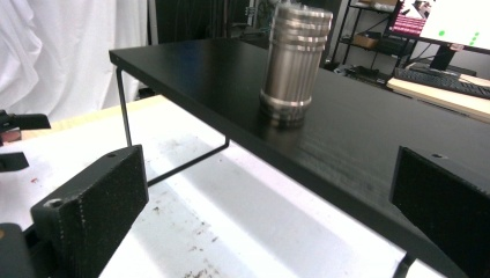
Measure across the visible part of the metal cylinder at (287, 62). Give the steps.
Actual span ≈ 3.6 cm
Edge pixels: (268, 59), (317, 68)
Apparent span = √((317 − 268)² + (68 − 59)²) = 50 px
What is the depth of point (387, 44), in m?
2.499
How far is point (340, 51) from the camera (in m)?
3.151
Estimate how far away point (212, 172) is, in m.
0.463
